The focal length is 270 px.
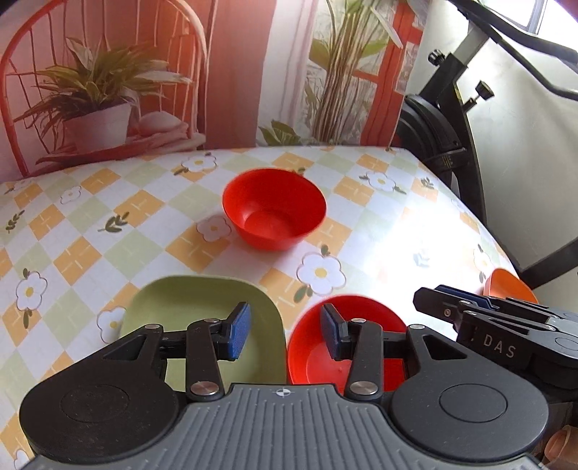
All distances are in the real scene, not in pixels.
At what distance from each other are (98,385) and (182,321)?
0.201 metres

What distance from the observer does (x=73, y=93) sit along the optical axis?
0.310 meters

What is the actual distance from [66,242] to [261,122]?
45.2 centimetres

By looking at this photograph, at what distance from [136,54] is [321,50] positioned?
362 millimetres

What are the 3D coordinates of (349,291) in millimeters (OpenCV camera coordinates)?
(76, 54, 301)

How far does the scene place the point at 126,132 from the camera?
0.432m

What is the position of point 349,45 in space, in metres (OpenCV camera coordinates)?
(0.139, -0.422, 0.450)

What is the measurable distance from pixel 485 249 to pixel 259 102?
0.530m

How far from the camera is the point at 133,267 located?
0.275 m

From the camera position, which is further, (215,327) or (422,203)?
(422,203)

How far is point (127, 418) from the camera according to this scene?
0.043 meters

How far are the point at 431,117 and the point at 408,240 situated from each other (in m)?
0.509

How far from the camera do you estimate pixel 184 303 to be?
25.0 centimetres

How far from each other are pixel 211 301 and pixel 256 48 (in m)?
0.449

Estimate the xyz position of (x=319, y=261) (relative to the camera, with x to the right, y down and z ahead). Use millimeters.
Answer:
(43, 20, 322)

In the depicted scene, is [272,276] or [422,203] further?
[422,203]

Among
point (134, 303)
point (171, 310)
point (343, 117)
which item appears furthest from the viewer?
point (343, 117)

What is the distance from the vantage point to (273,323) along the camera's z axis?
24.3 centimetres

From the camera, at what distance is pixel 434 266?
1.131 ft

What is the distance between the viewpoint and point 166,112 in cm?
44.9

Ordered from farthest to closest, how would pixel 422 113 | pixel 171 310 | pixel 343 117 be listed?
pixel 422 113
pixel 343 117
pixel 171 310

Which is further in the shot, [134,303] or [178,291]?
[178,291]

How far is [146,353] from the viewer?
7.4cm
